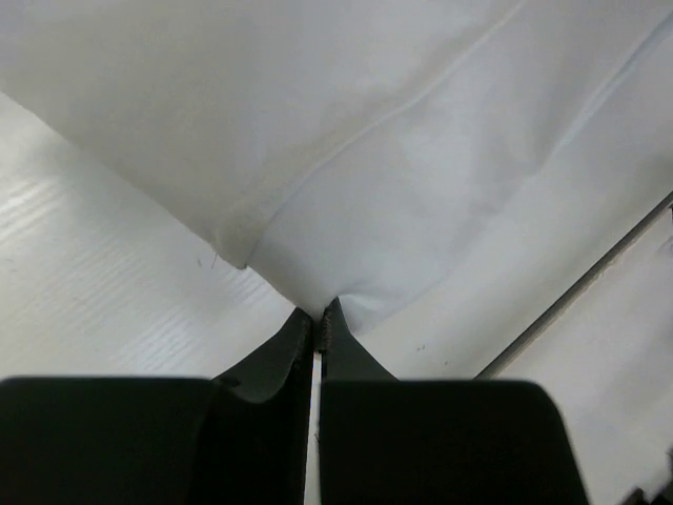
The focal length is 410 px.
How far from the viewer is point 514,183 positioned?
35.5 cm

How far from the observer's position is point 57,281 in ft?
0.73

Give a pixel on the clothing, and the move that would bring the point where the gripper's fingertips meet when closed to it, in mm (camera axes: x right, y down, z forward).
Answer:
(400, 189), offset (52, -65, 152)

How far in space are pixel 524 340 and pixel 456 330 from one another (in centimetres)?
10.2

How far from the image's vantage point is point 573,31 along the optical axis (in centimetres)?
33.2

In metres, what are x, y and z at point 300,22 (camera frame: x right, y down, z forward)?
(-0.021, -0.135, 0.238)

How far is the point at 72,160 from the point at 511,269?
358 mm

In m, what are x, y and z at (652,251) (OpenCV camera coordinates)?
(0.379, -0.005, 0.489)

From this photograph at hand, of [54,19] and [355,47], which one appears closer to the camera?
[54,19]

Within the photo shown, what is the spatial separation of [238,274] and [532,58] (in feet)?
0.92

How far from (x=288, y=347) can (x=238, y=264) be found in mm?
174

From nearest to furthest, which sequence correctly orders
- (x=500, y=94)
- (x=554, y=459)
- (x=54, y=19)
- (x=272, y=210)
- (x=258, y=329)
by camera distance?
(x=554, y=459) < (x=54, y=19) < (x=272, y=210) < (x=258, y=329) < (x=500, y=94)

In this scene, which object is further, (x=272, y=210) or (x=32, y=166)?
(x=272, y=210)

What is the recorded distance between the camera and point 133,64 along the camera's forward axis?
208mm

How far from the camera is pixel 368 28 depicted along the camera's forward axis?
0.26 m

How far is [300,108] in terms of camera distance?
25.3 cm

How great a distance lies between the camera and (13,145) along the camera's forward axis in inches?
7.80

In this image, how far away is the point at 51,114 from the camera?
0.20 metres
